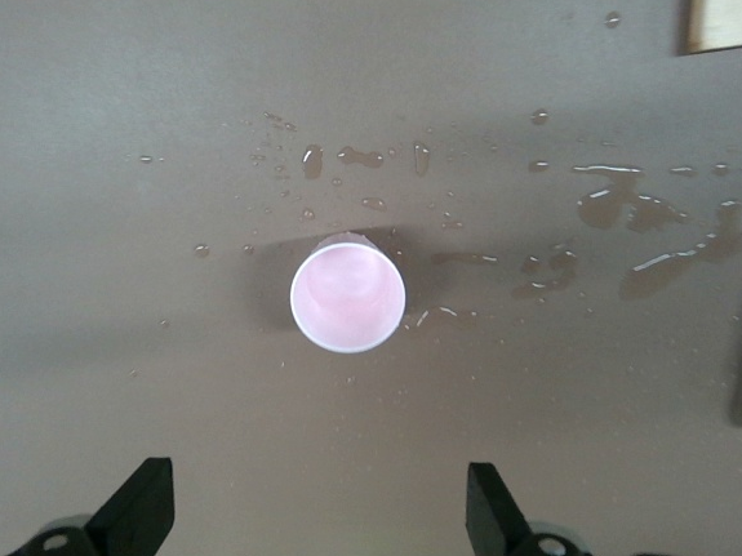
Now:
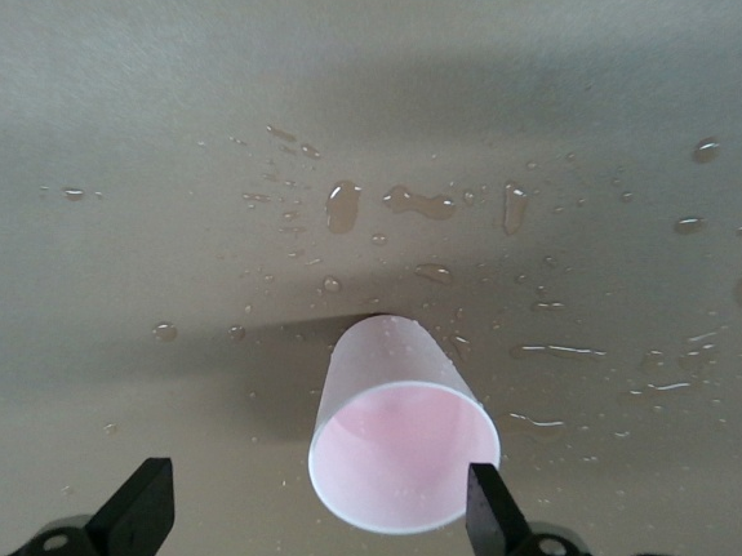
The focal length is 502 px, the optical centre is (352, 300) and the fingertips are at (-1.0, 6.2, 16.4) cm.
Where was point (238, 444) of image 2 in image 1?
[250, 335]
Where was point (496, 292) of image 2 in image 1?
[416, 216]
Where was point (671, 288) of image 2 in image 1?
[534, 210]
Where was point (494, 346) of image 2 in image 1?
[420, 255]
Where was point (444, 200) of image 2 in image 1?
[376, 155]
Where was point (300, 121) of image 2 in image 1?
[283, 108]
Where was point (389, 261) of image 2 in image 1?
[344, 196]
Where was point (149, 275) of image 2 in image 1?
[191, 211]
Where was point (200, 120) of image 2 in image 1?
[223, 110]
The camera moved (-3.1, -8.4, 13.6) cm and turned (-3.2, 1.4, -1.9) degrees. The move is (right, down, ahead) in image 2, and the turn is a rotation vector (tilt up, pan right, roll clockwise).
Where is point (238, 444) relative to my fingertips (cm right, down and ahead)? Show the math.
Same point in image 1: (250, 335)
Lens distortion: small
Without the rotation = (250, 335) rotated by (3.2, -1.4, 1.9) degrees = (237, 303)
Disparity in y = 303 - 444 = -141 px
Pixels from centre = 303 - 300 = 3 px
Depth = (focal length * move down - pixels from centre * move ahead) / disparity = (502 * (-8.4) - 3 * 13.6) / (-141) = (-4216.8 - 40.8) / (-141) = -4257.6 / (-141) = 30.2 cm
Right of the camera = (x - centre x) * depth / focal length = (238 - 352) * 30.2 / 502 = -6.9 cm
Down from the camera = (y - centre y) * depth / focal length = (444 - 300) * 30.2 / 502 = 8.7 cm
Offset = (right, down, depth) - fingertips = (-6.9, 8.7, 30.2) - (-1.0, 6.2, 16.4) = (-5.9, 2.5, 13.8) cm
Between the fingers? no
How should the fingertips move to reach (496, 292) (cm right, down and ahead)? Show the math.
Same point in image 1: (416, 216)
Lens distortion: small
Without the rotation = (416, 216) rotated by (3.2, -1.4, 1.9) degrees = (407, 189)
Disparity in y = 189 - 292 = -103 px
Pixels from centre = 189 - 300 = -111 px
Depth = (focal length * move down - pixels from centre * move ahead) / disparity = (502 * (-8.4) - (-111) * 13.6) / (-103) = (-4216.8 - (-1509.6)) / (-103) = -2707.2 / (-103) = 26.3 cm
Right of the camera = (x - centre x) * depth / focal length = (496 - 352) * 26.3 / 502 = 7.5 cm
Down from the camera = (y - centre y) * depth / focal length = (292 - 300) * 26.3 / 502 = -0.4 cm
Offset = (right, down, depth) - fingertips = (7.5, -0.4, 26.3) - (-1.0, 6.2, 16.4) = (8.5, -6.6, 9.9) cm
Between the fingers? no
